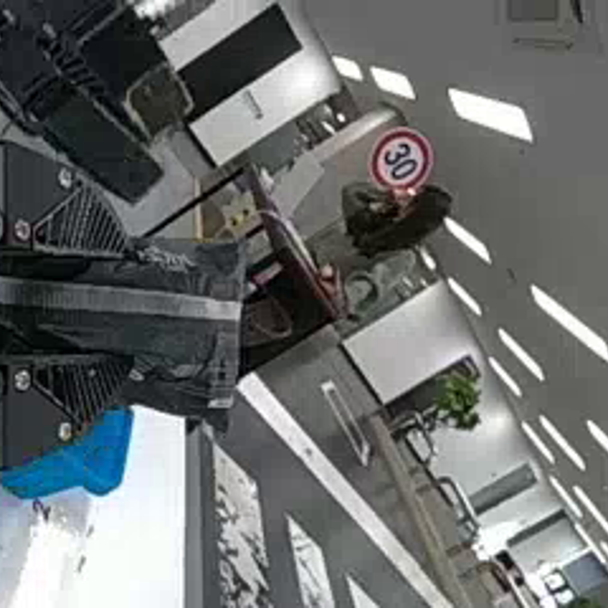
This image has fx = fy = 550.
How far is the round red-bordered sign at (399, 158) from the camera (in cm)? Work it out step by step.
True span ≈ 40.2 cm
Edge pixels: (371, 158), (431, 158)
Span in pixels = 431 − 371 = 60 px
Depth = focal length × true span / span in pixels = 550 × 40.2 / 60 = 368.5 cm
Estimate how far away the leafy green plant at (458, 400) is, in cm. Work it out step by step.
True span ≈ 72.0 cm
Edge pixels: (458, 373), (458, 426)
Span in pixels = 426 − 373 = 53 px
Depth = focal length × true span / span in pixels = 550 × 72.0 / 53 = 747.2 cm
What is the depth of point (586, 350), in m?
4.950
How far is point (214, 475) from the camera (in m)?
2.616
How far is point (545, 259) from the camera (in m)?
4.674
